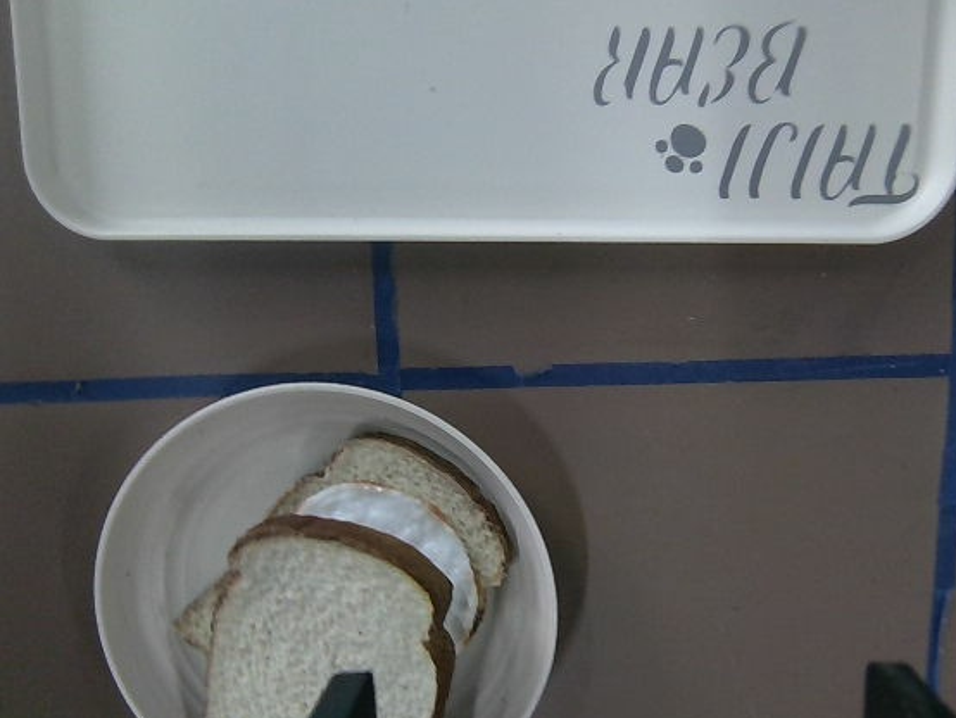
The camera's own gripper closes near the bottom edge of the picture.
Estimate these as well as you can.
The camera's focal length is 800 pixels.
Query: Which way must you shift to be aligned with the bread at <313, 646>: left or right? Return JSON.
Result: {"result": "left"}
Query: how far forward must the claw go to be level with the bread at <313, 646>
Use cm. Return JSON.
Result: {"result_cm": 15.8}
